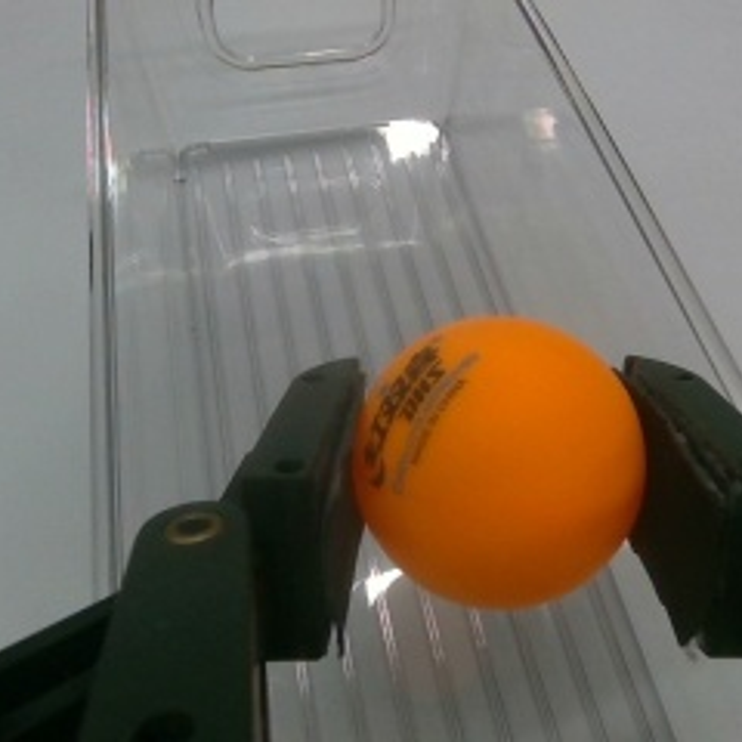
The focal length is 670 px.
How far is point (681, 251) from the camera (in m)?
0.22
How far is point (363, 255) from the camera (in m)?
0.21
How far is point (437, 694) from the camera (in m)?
0.15
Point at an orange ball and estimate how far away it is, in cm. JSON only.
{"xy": [496, 434], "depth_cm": 7.4}
